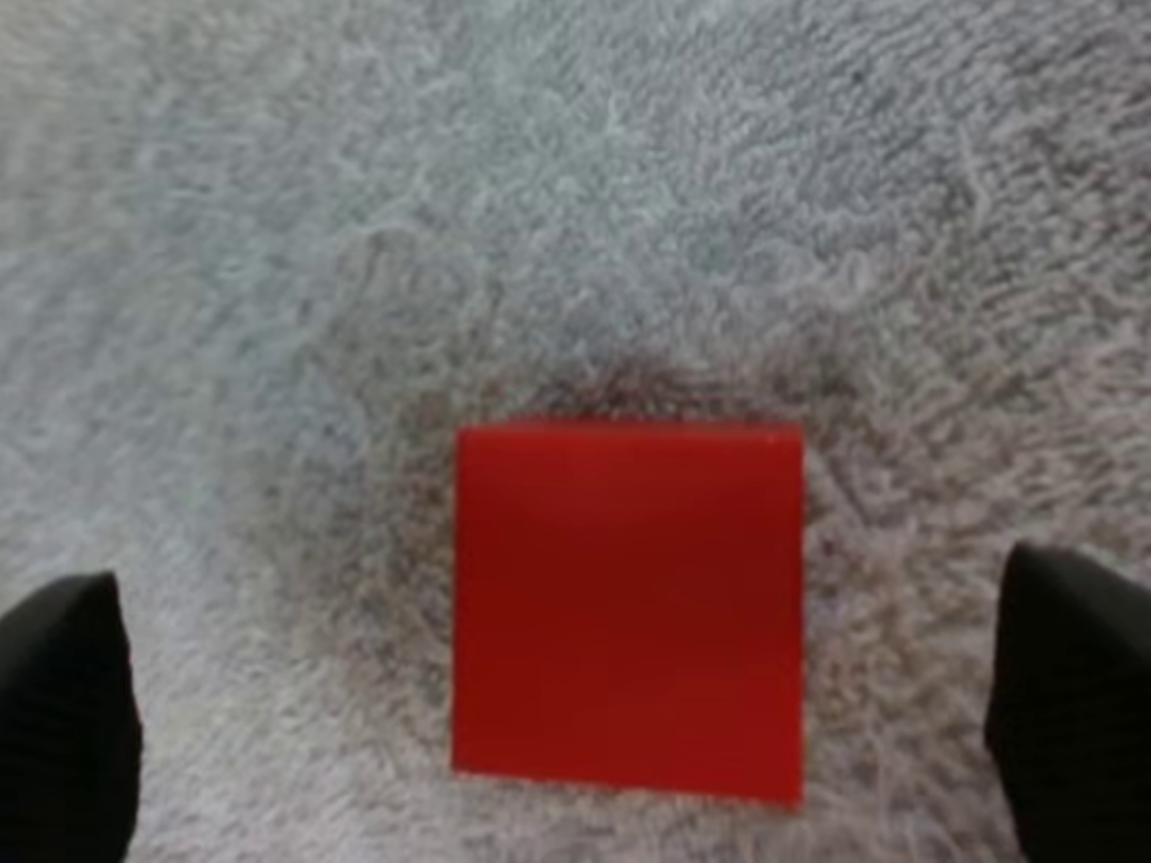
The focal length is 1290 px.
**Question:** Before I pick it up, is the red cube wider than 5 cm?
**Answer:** No.

